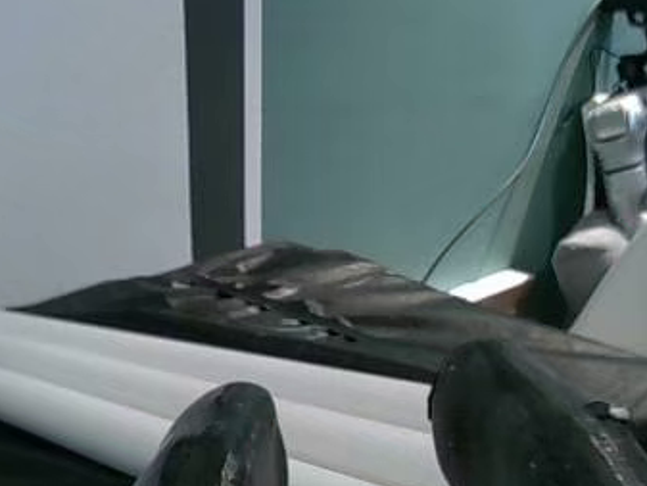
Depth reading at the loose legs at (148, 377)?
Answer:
~38.6 cm
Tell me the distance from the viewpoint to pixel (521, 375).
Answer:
~8.7 cm
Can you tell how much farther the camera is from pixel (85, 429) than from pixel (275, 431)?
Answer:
~25.6 cm
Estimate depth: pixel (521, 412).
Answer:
~8.0 cm
